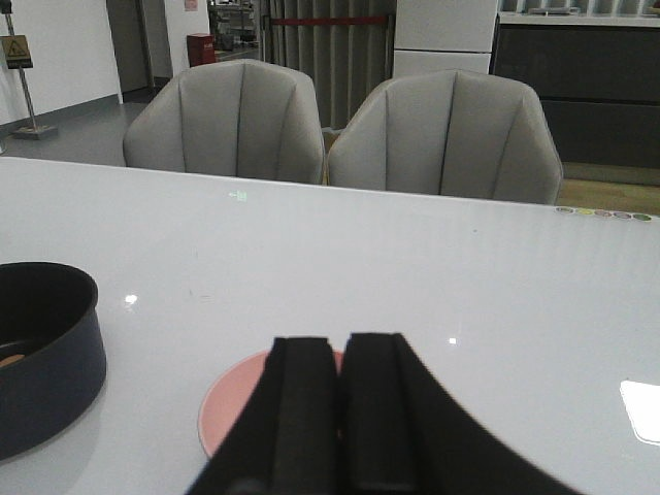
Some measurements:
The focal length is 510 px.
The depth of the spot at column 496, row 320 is 0.552 m.
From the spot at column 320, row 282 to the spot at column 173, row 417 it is 0.249 m.
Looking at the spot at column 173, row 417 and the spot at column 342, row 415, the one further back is the spot at column 173, row 417.
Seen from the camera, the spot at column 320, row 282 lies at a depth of 0.623 m.
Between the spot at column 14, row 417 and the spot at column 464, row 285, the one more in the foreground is the spot at column 14, row 417.
